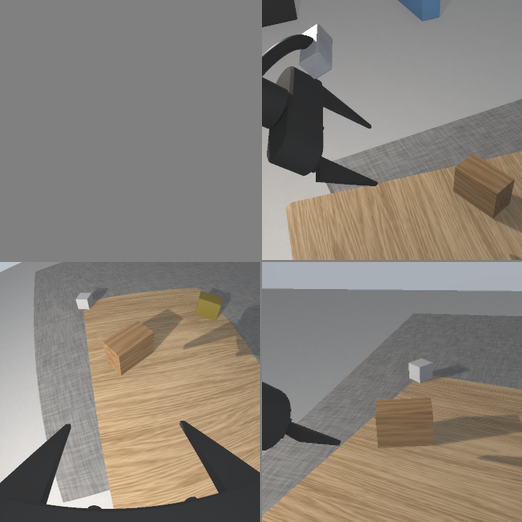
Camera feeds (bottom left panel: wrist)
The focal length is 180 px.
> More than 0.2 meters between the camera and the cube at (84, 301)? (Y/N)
Y
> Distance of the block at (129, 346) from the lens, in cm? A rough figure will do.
22 centimeters
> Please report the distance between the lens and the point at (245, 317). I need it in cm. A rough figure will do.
32 centimeters
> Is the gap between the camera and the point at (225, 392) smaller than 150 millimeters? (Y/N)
N
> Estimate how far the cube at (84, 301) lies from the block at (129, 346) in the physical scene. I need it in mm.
177 millimeters
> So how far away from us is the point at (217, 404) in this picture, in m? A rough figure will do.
0.23 meters
